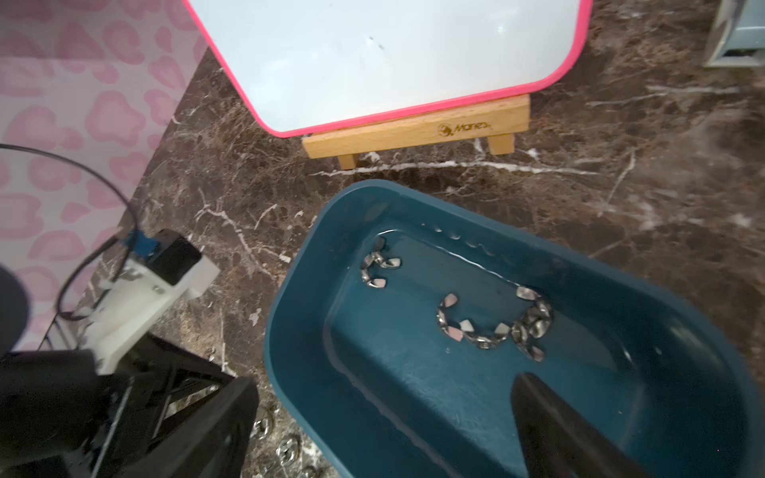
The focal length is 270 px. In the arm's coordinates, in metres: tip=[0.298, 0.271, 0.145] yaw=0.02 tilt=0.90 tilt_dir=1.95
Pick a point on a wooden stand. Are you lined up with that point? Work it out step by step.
Wooden stand: pixel (498, 118)
Where the gripper would land if it went straight down: (450, 369)
Gap right in the image ≈ 0.058 m
Gap up in the image ≈ 0.154 m
Image right, in the arm's axes = (cos(yaw), sin(yaw)) = (cos(0.02), sin(0.02)) = (1.000, 0.020)
Image up, in the arm's axes = (-sin(yaw), cos(yaw)) = (-0.020, 1.000)
Move = gap right × image right + gap up × image up = 0.058 × (1.000, 0.020) + 0.154 × (-0.020, 1.000) = (0.055, 0.155) m
Target = tip + move = (0.298, 0.271) + (0.055, 0.155) = (0.353, 0.426) m
Distance to move = √(0.055² + 0.155²) = 0.164 m
Lined up (within 0.02 m)? 0.164 ≥ 0.02, so no
